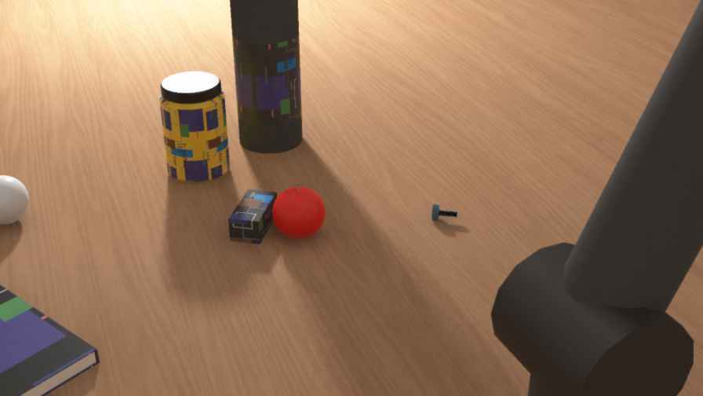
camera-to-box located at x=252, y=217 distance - 38.1 inches
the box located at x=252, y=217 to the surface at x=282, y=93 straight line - 9.2 inches
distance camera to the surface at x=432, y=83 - 55.0 inches
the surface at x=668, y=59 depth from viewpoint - 58.8 inches
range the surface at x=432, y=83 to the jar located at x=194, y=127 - 18.9 inches
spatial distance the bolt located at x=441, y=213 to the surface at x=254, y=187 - 9.6 inches
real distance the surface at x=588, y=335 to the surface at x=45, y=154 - 35.2 inches
